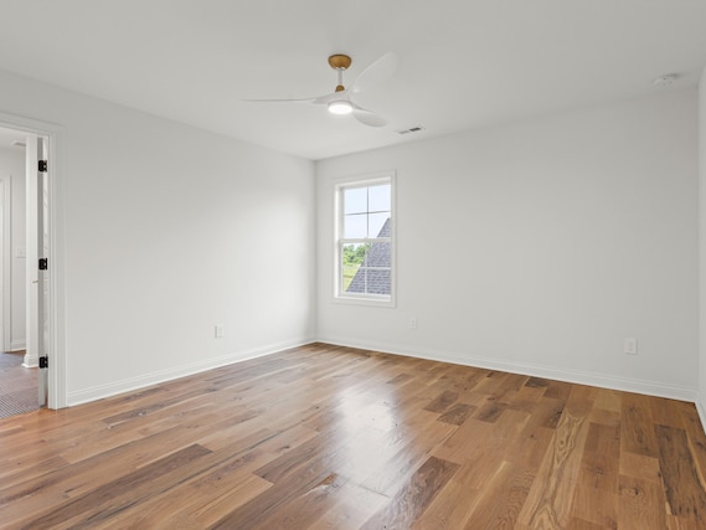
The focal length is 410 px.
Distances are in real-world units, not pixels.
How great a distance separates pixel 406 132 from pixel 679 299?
2832mm

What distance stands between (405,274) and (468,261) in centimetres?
79

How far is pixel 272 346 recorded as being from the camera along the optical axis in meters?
4.94

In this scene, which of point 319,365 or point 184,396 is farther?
point 319,365

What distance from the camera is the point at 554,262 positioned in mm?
3764

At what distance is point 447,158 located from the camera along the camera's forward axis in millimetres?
4411

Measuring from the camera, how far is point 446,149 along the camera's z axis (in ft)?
14.5

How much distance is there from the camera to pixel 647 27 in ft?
7.57

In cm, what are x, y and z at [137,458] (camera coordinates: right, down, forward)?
(-121, 109, 236)

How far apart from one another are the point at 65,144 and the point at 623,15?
3.82m

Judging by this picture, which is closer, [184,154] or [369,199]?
[184,154]

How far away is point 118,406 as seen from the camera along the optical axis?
3198mm

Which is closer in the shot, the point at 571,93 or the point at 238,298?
the point at 571,93

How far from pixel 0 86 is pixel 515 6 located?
3.36m

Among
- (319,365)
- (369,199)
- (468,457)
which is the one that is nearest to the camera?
(468,457)

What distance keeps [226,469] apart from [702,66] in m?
3.94

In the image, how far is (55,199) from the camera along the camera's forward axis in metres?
3.17

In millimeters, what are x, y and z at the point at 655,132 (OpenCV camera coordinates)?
(2435, -1067, 3251)

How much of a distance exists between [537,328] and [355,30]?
9.83 feet

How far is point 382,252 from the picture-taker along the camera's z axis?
5112 mm

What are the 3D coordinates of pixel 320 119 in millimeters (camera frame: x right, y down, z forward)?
(-299, -1360, 3889)

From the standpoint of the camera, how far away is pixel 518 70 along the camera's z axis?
285 cm

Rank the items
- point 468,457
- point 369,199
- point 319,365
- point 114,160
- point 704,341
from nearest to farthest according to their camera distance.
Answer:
point 468,457, point 704,341, point 114,160, point 319,365, point 369,199
